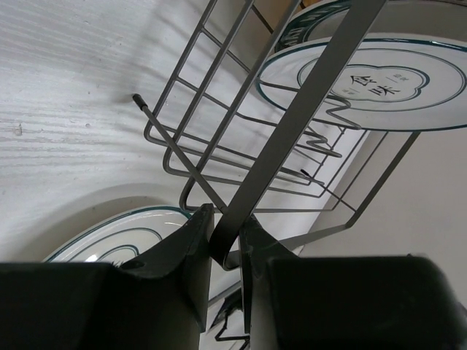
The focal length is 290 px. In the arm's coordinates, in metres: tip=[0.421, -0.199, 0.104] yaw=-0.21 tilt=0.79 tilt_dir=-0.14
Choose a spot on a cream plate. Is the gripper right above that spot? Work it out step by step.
Cream plate: pixel (128, 233)
Where the gripper would land: (131, 133)
Offset right in the picture ~ -0.032 m
Offset up in the picture ~ -0.091 m
Picture right, in the arm's axes = (cos(yaw), sin(yaw)) = (cos(-0.21), sin(-0.21)) = (0.978, -0.208)
Picture up, in the arm's axes = (-sin(yaw), cos(yaw)) = (0.208, 0.978)
Move = offset right * picture right + offset up * picture up = -0.032 * (0.978, -0.208) + (-0.091) * (0.208, 0.978) = (-0.050, -0.082) m
Goal = tip + move = (0.421, -0.199) + (-0.050, -0.082) = (0.371, -0.281) m
Distance to move = sqrt((-0.050)**2 + (-0.082)**2) = 0.096 m
Lined up (within 0.02 m)? 0.096 >= 0.02, so no
